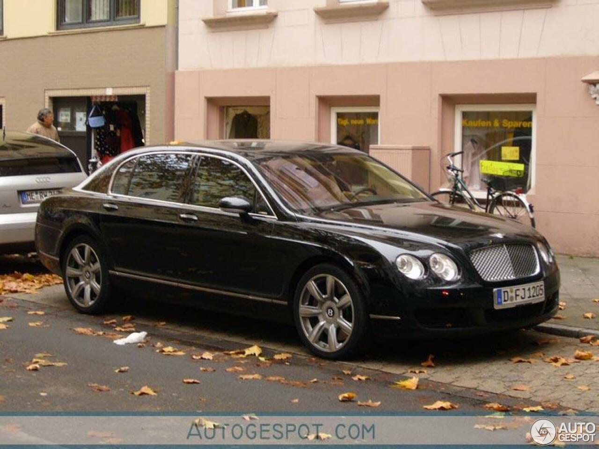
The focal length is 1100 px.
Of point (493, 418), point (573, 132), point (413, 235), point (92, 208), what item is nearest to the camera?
point (493, 418)

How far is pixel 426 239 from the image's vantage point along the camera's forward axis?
7.88m

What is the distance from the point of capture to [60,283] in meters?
12.2

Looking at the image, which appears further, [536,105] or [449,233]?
[536,105]

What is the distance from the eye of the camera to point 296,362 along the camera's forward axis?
26.7ft

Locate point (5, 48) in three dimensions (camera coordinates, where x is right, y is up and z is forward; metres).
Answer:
(-5.98, 3.57, 22.34)

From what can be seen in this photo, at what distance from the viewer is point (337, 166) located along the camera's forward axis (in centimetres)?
931

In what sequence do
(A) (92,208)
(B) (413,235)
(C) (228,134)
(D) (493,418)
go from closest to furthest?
(D) (493,418)
(B) (413,235)
(A) (92,208)
(C) (228,134)

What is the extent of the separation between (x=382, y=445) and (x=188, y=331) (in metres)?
3.76

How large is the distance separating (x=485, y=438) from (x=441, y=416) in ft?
1.90

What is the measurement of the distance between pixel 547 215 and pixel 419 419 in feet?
27.5

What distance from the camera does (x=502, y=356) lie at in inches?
326

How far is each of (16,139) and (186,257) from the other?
5077 millimetres

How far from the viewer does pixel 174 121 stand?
19078mm

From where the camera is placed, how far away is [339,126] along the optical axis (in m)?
17.2

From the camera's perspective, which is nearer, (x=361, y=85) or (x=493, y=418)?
(x=493, y=418)

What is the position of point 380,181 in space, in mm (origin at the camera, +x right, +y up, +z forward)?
(701, 374, 9484)

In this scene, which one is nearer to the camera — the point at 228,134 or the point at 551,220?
the point at 551,220

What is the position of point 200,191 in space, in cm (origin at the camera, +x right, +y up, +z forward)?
(-84, 27, 925)

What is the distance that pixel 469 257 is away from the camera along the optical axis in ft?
25.7

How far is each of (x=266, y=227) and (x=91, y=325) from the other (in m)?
2.15

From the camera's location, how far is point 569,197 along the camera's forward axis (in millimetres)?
14148

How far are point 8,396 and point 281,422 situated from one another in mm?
1844
